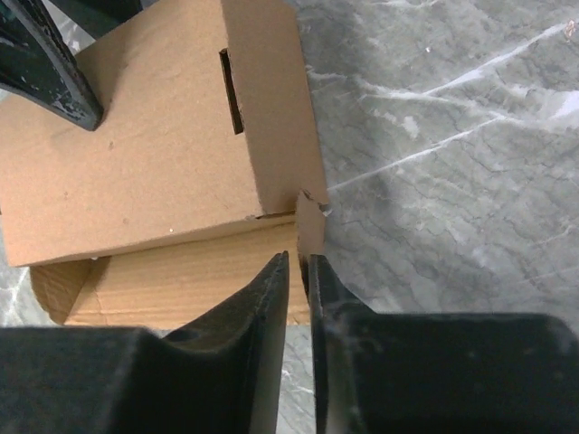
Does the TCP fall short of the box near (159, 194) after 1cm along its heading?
Yes.
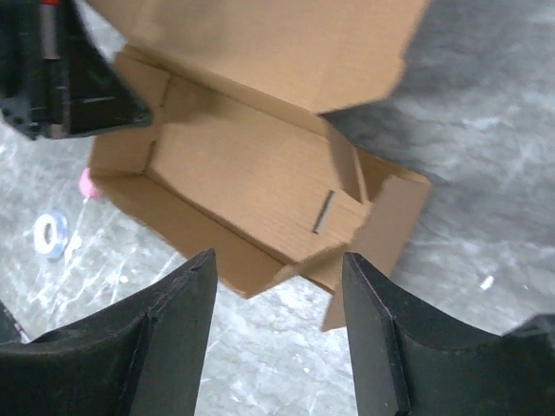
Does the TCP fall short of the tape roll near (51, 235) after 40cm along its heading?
No.
